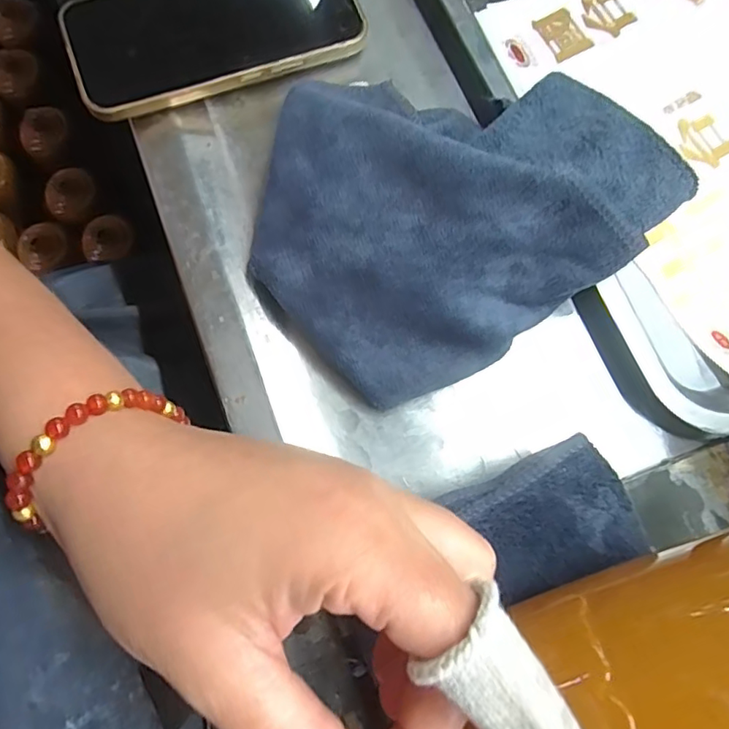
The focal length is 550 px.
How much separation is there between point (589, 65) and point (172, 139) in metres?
0.24

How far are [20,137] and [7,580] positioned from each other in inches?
33.53

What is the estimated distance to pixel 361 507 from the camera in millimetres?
132

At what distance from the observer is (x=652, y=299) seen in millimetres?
292

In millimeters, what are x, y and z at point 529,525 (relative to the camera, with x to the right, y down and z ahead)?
(65, 64, 218)

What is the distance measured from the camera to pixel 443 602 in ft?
0.41

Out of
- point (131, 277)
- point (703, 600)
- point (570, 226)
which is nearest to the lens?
point (703, 600)

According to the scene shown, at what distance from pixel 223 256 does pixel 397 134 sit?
4.30 inches

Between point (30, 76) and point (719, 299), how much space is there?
93.6cm

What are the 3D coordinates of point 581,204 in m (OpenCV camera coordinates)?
(0.095, -0.070, 0.240)

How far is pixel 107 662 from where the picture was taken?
0.18 metres

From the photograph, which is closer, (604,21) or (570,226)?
(570,226)

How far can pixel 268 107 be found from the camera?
32.1 cm

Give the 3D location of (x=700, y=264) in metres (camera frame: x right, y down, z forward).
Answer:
(0.185, -0.055, 0.302)

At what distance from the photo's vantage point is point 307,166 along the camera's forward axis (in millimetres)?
267

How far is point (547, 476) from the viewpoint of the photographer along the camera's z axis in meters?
0.23

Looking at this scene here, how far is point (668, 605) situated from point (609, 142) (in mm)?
187

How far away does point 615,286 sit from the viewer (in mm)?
289

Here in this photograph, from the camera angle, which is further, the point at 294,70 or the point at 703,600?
the point at 294,70

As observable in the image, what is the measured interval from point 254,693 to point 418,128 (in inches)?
8.70

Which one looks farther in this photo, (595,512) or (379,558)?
(595,512)

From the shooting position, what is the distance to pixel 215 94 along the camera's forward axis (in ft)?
1.00

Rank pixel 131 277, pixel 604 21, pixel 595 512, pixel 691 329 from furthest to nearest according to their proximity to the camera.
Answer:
pixel 131 277, pixel 604 21, pixel 691 329, pixel 595 512
